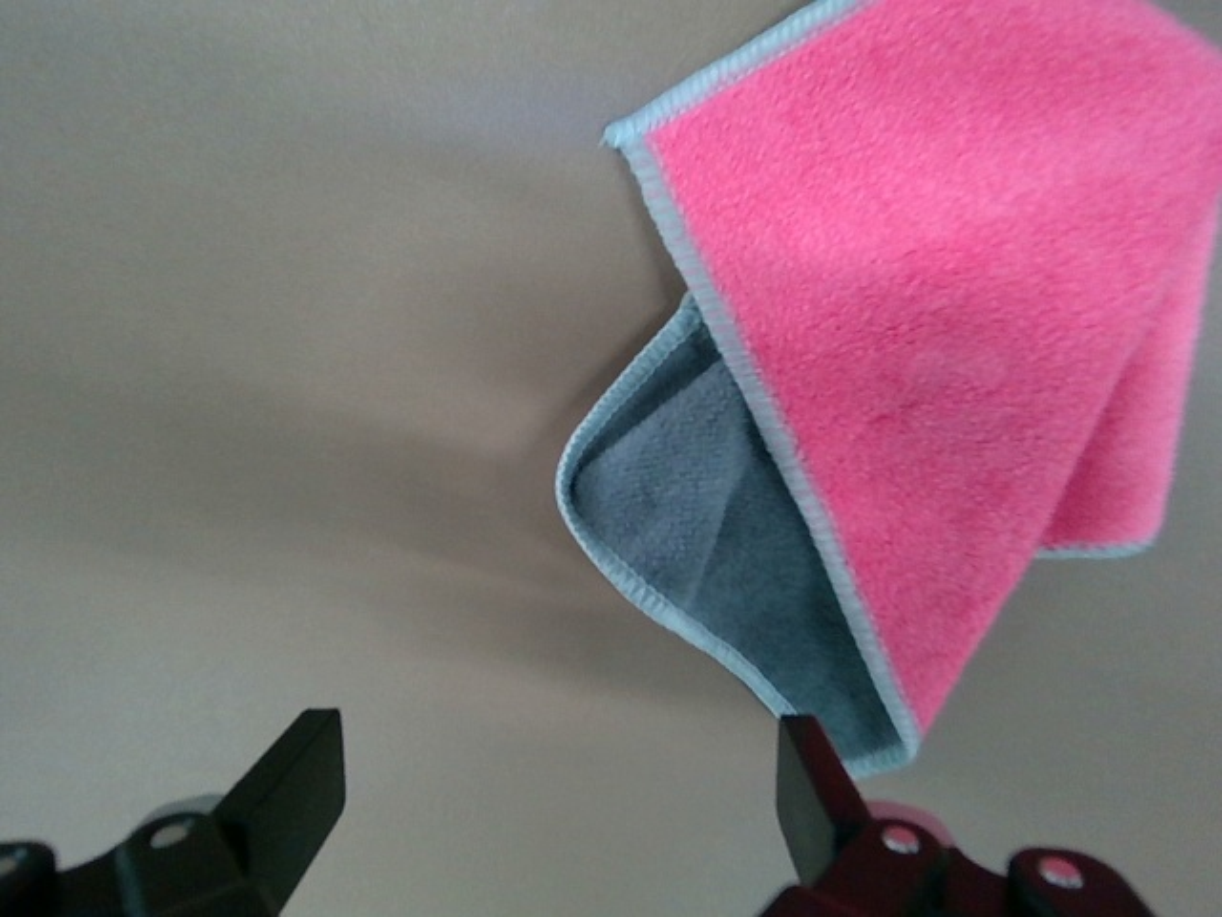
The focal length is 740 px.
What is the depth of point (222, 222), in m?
0.18
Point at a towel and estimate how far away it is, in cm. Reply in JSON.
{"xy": [936, 211], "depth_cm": 17.0}
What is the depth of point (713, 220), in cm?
17.6
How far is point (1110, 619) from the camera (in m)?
0.22
